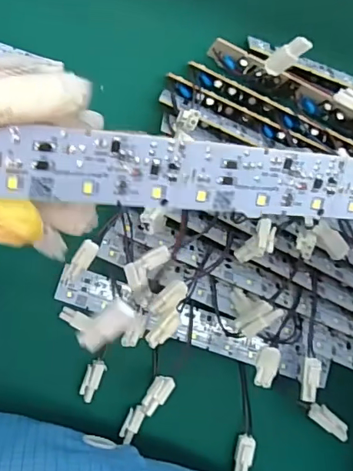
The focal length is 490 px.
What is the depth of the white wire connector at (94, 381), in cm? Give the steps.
Edge pixels: (103, 360), (83, 402)
True size ≈ 3.1 cm
Size in the image = sqrt((103 - 83)^2 + (402 - 360)^2) = 47 px
Depth = focal length * true size / size in the image = 490 * 3.1 / 47 = 32.3 cm
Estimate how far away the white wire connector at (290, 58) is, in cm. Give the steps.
Edge pixels: (265, 71), (308, 40)
True size ≈ 3.0 cm
Size in the image = sqrt((308 - 265)^2 + (71 - 40)^2) = 53 px
Depth = focal length * true size / size in the image = 490 * 3.0 / 53 = 27.7 cm
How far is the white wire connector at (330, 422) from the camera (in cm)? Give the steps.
Edge pixels: (309, 407), (348, 438)
True size ≈ 3.3 cm
Size in the image = sqrt((348 - 309)^2 + (438 - 407)^2) = 50 px
Depth = focal length * true size / size in the image = 490 * 3.3 / 50 = 32.3 cm
